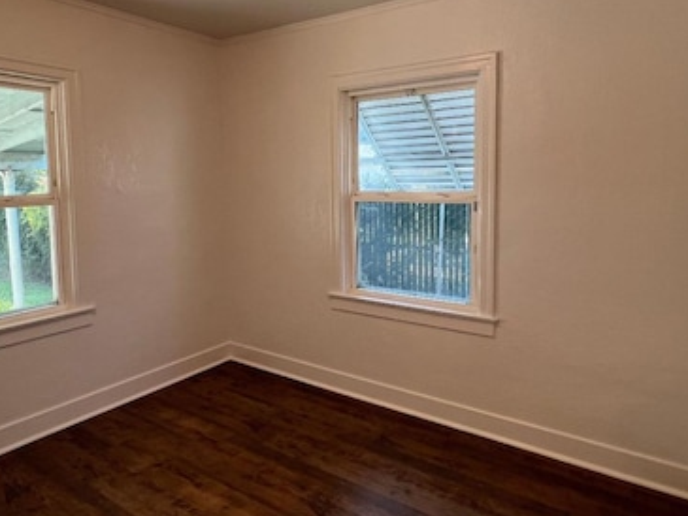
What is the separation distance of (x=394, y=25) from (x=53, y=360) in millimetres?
2680

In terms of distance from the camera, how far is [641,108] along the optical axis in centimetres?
210

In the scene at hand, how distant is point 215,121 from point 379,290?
1.72 metres

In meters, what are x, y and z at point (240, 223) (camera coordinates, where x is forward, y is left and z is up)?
(3.58, 0.76, 0.27)

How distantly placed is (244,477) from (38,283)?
5.10 ft

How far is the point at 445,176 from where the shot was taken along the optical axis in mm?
2761

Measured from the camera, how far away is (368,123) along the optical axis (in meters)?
3.00

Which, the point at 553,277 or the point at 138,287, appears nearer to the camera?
the point at 553,277

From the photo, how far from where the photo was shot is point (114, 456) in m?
2.55

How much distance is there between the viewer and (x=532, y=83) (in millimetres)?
2334

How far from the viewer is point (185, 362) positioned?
3482mm

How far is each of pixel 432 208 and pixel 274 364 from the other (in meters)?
1.62

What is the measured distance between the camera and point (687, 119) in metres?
2.02

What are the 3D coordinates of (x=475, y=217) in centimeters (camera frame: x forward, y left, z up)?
(265, -71, 23)

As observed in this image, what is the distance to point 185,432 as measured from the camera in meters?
2.78

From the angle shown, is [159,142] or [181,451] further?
[159,142]

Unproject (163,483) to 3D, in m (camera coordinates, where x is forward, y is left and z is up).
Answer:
(2.34, 0.83, -1.02)

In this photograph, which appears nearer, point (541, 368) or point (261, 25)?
point (541, 368)

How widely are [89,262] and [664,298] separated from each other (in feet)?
9.72

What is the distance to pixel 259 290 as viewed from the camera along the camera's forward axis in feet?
11.7

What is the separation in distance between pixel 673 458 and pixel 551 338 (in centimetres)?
68
